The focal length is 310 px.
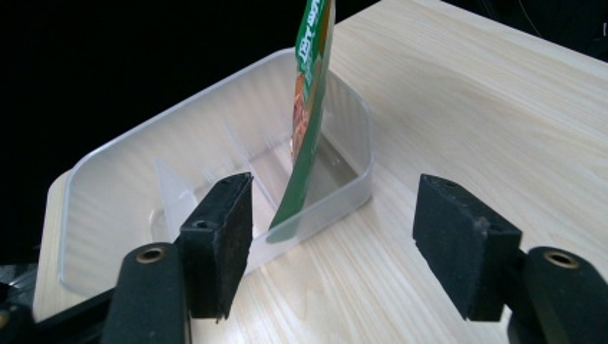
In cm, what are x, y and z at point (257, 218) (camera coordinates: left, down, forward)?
(4.5, 4.5, 30.2)

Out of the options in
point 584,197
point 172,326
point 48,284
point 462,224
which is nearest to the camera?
point 172,326

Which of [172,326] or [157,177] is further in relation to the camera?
[157,177]

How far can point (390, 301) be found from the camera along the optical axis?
0.226 m

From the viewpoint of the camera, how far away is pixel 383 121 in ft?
1.098

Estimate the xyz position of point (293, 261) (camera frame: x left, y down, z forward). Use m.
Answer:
(0.009, 0.076, 0.265)

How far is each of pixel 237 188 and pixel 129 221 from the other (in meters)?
0.266

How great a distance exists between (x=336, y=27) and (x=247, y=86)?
0.811ft

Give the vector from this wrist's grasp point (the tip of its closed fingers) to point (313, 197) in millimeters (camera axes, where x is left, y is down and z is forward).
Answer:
(-1, 18, 188)

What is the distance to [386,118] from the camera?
0.337m

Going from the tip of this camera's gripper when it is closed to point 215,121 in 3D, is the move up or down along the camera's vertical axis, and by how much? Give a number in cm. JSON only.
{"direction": "up", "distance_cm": 5.7}

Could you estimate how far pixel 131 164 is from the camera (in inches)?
11.59

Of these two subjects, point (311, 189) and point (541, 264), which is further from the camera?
point (311, 189)

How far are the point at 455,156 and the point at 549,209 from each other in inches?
3.20

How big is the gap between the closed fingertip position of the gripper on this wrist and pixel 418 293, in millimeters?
157

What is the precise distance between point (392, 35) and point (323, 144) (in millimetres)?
210

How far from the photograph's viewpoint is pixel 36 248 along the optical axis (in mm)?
1073

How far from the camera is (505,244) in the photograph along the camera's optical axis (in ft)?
0.225

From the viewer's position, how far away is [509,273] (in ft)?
0.224

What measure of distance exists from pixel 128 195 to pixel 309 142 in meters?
0.216

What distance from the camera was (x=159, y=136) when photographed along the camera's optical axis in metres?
0.291

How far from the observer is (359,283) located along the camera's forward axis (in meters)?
0.240

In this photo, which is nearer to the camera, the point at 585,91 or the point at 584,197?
the point at 584,197

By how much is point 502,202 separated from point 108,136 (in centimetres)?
100.9

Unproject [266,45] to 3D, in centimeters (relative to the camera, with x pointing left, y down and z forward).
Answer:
(11.5, -38.7, 95.0)

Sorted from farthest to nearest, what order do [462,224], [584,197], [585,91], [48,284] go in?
[48,284]
[585,91]
[584,197]
[462,224]

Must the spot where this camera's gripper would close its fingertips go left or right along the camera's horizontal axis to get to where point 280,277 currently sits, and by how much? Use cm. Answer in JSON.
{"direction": "left", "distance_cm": 2.8}
